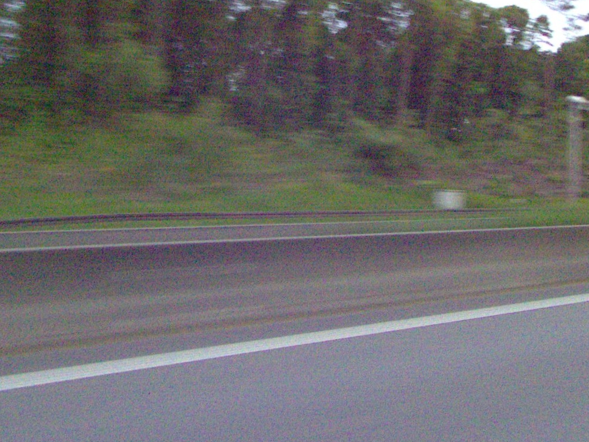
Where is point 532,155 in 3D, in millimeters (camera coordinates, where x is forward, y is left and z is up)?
(50538, -21192, 5583)

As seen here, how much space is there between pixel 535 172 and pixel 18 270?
50.0 meters

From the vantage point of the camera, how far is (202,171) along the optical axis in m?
36.1

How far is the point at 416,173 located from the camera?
1622 inches

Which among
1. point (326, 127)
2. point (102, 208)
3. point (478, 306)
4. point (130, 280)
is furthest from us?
point (326, 127)

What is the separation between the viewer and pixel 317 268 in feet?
21.0

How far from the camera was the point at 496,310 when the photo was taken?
6759mm

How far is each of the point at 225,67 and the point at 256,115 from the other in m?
6.71

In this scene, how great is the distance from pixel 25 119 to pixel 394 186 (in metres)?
39.4

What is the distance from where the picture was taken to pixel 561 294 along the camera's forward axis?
7.77 m

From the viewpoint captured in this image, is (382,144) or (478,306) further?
(382,144)

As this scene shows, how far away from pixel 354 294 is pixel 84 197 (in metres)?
23.5

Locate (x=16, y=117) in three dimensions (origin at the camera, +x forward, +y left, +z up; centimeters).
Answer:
(5703, 2780, 998)

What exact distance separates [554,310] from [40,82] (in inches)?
2396

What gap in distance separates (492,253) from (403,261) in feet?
5.20

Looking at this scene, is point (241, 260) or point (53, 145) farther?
point (53, 145)

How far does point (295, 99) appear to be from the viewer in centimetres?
7603

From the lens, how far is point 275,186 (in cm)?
3372

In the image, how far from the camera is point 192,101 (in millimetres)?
69204

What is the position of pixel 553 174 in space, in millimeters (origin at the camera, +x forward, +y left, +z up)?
(48509, -22076, 3828)

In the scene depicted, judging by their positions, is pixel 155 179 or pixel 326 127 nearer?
pixel 155 179

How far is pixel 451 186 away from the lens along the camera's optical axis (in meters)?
39.7

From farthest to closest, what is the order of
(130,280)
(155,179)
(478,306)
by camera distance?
(155,179), (478,306), (130,280)
